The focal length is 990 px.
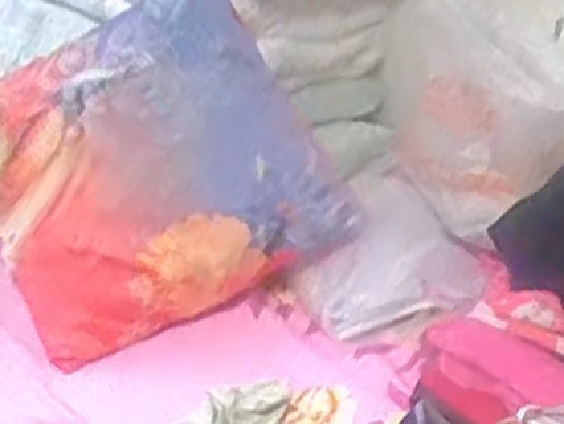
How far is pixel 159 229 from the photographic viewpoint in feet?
3.935

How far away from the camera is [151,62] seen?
1237 mm

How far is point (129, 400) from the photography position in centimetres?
111.8

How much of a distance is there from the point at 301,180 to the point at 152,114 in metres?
0.191

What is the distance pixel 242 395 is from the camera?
3.536 feet

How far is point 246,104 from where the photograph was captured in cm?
121.5

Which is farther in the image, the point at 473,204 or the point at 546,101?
the point at 473,204

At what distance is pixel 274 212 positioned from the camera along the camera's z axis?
121.5 centimetres

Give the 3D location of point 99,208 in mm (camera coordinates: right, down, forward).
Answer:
(-212, -2, 1196)

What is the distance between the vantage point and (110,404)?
1.110 m

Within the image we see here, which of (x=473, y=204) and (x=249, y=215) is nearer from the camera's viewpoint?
(x=249, y=215)

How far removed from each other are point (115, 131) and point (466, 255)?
1.557 ft

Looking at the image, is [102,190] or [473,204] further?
[473,204]

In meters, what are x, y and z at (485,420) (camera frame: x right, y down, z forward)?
(0.212, 0.218, 1.012)

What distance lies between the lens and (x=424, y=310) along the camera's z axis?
4.091 feet

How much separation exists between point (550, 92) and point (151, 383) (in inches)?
23.21

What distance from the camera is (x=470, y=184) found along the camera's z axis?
133.7 centimetres

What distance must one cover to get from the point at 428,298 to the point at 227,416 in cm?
34.2

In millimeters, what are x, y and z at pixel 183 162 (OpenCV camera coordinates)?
(-114, -57, 1192)

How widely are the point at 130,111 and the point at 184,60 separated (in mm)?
91

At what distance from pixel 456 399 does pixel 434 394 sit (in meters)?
0.027
